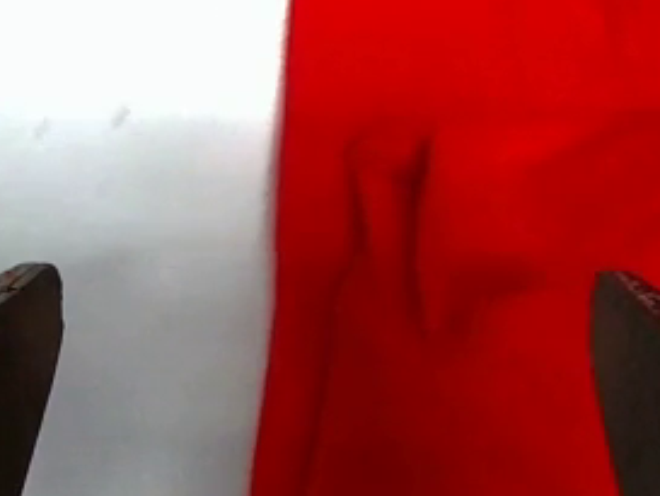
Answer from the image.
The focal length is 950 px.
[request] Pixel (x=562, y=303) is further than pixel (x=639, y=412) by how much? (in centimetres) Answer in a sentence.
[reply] From the camera, pixel (x=562, y=303) is more distant than pixel (x=639, y=412) by 9.9 cm.
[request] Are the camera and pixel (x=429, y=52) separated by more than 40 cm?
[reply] no
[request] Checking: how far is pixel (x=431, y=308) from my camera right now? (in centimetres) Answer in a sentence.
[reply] From the viewpoint of this photo, pixel (x=431, y=308) is 22.0 cm away.
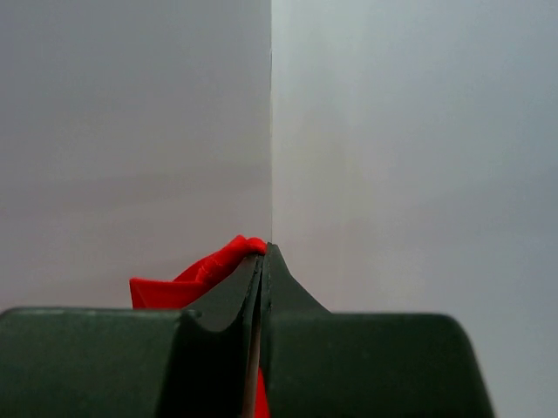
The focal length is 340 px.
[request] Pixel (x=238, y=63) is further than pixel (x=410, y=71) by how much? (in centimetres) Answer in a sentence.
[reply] From the camera, pixel (x=238, y=63) is more distant than pixel (x=410, y=71) by 27.2 cm.
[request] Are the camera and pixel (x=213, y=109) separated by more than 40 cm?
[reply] yes
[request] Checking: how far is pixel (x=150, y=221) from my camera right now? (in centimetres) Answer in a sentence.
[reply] From the viewpoint of this photo, pixel (x=150, y=221) is 64.6 cm away.
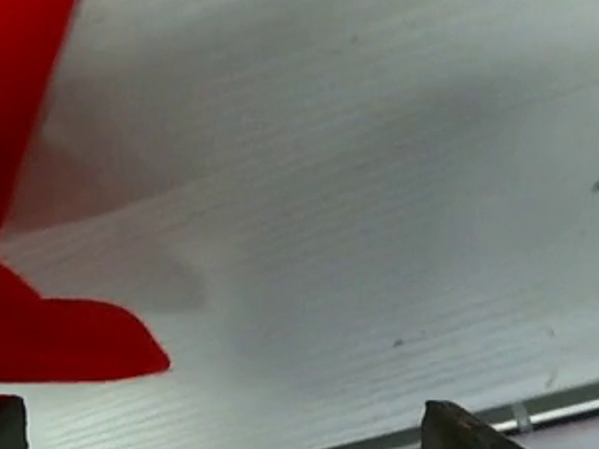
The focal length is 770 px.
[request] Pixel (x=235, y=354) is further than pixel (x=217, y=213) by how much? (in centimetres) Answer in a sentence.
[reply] From the camera, pixel (x=235, y=354) is more distant than pixel (x=217, y=213) by 2.8 cm.
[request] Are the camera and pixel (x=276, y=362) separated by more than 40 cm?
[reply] no
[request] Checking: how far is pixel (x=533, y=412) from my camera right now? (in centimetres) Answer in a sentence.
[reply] From the viewpoint of this photo, pixel (x=533, y=412) is 22.0 cm away.
